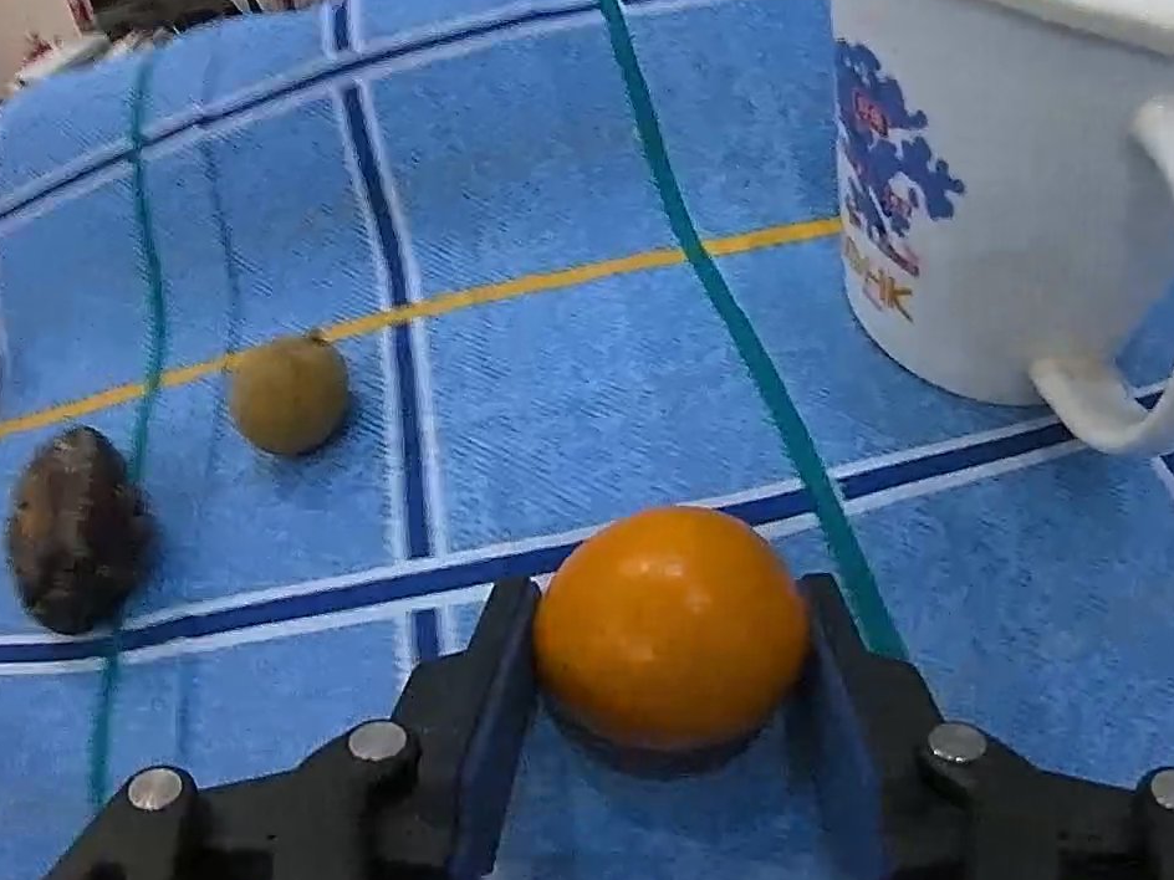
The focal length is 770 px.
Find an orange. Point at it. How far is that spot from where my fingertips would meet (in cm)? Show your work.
Where the fingertips would meet: pixel (667, 610), depth ~ 12.9 cm
Orange: pixel (667, 628), depth ~ 9.4 cm
Forward = object depth - fingertip depth = 9.4 - 12.9 = -3.5 cm
Right of the fingertips ~ 0.0 cm
Down from the fingertips ~ -0.8 cm
Straight-line distance = sqrt(forward**2 + right**2 + down**2) = sqrt((-3.5)**2 + 0.0**2 + (-0.8)**2) = 3.6 cm
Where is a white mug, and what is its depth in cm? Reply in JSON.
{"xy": [1055, 61], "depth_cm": 9.2}
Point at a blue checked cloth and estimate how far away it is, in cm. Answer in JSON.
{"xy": [425, 134], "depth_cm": 19.8}
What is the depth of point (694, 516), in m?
0.106
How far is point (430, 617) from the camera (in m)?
0.134
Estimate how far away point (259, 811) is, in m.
0.066
